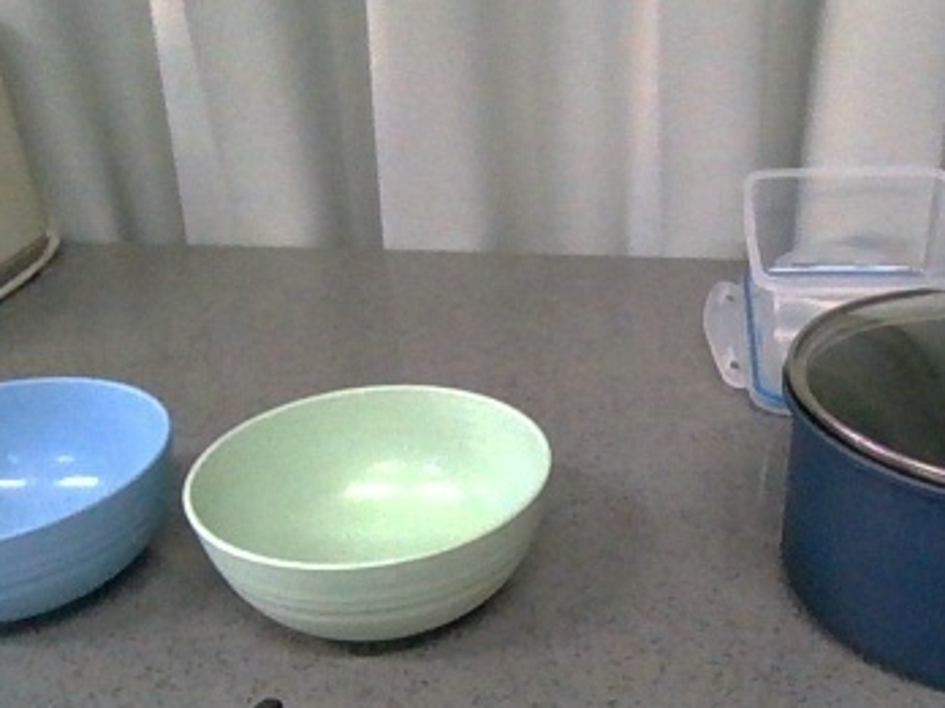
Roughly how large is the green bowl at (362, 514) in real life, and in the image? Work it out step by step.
Actual span ≈ 12.5 cm
Edges: (188, 512), (539, 512)
Span in the image = 539 - 188 = 351 px
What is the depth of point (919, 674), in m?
0.381
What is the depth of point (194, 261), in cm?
77.0
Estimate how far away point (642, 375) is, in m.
0.606
